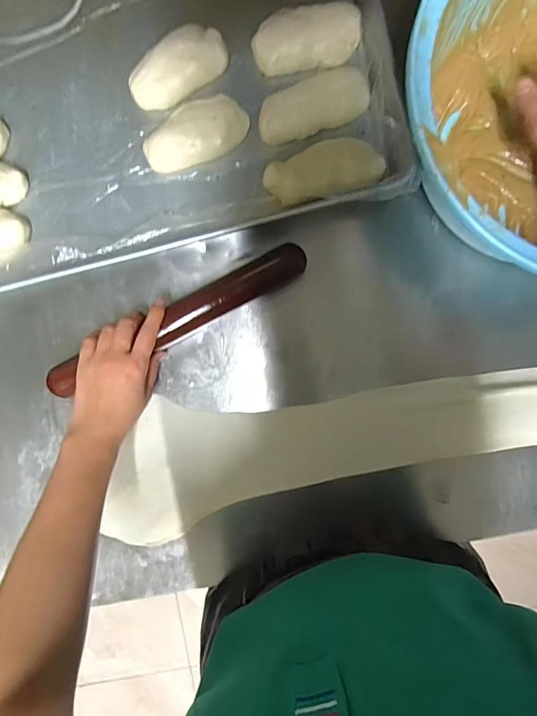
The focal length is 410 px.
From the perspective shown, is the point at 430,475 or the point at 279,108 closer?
the point at 279,108

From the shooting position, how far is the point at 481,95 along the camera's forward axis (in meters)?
0.478

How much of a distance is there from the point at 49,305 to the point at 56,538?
279 mm

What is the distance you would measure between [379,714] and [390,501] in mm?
327

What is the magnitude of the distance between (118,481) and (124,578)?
0.397 feet

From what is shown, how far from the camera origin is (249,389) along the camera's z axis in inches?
19.78

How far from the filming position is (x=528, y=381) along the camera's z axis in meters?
0.476

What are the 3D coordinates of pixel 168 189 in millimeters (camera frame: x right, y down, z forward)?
(-118, -200, 491)

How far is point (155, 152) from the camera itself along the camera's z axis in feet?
1.572

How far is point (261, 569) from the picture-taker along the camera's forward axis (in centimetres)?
42.4

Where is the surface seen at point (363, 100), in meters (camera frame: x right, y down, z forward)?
(0.107, -0.289, 0.465)

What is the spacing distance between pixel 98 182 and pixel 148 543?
0.439 metres

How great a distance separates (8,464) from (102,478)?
0.191 metres

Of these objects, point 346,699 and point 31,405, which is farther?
point 31,405

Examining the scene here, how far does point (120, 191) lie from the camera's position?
1.618ft

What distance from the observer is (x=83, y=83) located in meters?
0.490

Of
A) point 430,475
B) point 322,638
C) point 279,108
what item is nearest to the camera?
point 322,638

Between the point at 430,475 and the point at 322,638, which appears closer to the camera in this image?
the point at 322,638

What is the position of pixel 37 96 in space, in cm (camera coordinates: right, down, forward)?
(-27.7, -31.2, 49.4)

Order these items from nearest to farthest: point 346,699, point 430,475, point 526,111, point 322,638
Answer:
point 346,699 → point 322,638 → point 526,111 → point 430,475

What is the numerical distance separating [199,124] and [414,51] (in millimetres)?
230

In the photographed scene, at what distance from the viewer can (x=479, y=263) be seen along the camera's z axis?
18.93 inches

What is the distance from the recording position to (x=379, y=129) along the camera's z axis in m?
0.469
